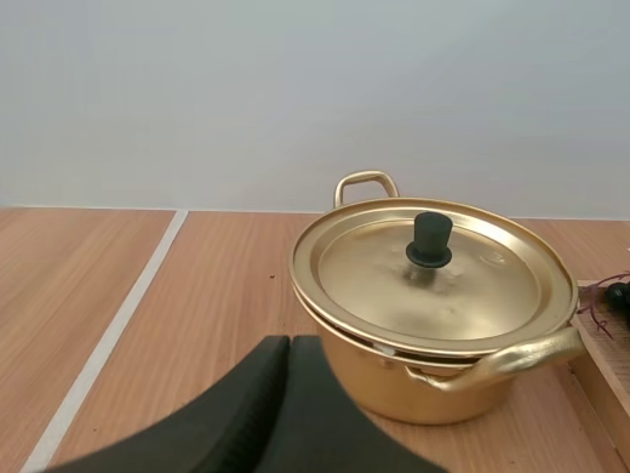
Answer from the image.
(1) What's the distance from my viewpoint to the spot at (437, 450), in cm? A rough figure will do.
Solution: ~26 cm
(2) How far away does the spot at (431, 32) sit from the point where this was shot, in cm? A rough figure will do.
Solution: ~40 cm
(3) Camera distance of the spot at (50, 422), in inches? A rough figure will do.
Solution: ~11 in
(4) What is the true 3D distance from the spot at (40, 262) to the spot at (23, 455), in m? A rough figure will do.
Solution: ~0.20 m
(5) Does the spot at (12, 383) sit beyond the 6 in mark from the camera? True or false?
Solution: true
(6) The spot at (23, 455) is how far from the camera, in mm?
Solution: ~259 mm
